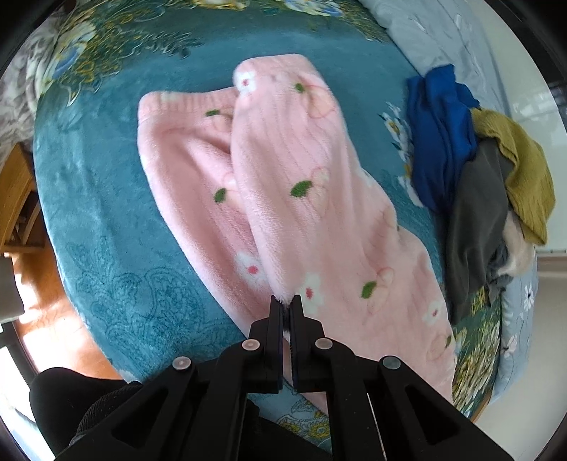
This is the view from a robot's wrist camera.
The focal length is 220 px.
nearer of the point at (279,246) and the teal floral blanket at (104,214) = point at (279,246)
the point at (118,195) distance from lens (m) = 0.162
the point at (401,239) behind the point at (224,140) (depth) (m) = 0.041
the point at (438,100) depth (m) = 0.276
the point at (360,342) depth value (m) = 0.182
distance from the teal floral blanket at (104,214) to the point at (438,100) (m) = 0.523
